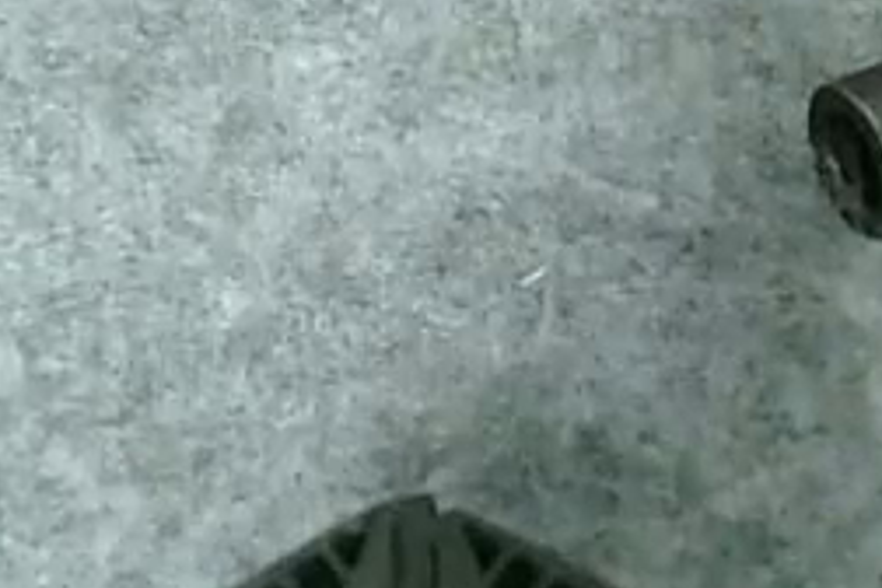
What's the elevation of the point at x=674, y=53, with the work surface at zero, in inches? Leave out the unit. 0.0
